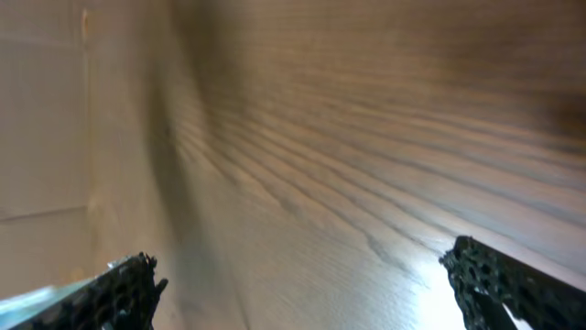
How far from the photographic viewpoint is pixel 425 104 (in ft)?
0.516

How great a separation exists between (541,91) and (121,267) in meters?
0.169

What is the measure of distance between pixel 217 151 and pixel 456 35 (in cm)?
23.3

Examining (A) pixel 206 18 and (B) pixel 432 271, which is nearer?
(B) pixel 432 271

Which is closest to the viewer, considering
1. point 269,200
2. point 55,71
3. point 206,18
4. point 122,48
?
point 269,200

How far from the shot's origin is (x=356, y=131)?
7.43 inches

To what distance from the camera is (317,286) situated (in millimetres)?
225

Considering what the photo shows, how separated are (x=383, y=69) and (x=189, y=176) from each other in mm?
265

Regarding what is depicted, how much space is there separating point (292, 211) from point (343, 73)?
111 mm

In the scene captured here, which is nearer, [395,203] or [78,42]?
[395,203]

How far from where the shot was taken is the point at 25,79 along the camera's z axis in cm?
62.1

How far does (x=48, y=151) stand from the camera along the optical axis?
67.7 cm

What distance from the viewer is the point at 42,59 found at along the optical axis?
63.0 centimetres

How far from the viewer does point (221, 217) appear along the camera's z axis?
0.315 meters

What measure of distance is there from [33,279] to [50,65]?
51.2 cm

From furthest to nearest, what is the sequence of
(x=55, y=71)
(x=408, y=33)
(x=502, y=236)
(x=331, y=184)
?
(x=55, y=71) > (x=331, y=184) > (x=408, y=33) > (x=502, y=236)

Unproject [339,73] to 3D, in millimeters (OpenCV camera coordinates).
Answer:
(32, -59, 194)

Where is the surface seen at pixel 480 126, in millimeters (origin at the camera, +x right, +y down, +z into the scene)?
(90, -17, 140)

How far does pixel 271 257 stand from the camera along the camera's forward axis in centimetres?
26.1

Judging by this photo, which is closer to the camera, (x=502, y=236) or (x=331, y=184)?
(x=502, y=236)

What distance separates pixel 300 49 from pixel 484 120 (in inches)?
5.13

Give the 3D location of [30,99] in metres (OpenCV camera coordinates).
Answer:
(-0.560, -0.138, 0.635)

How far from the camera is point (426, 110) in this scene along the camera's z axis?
157 millimetres
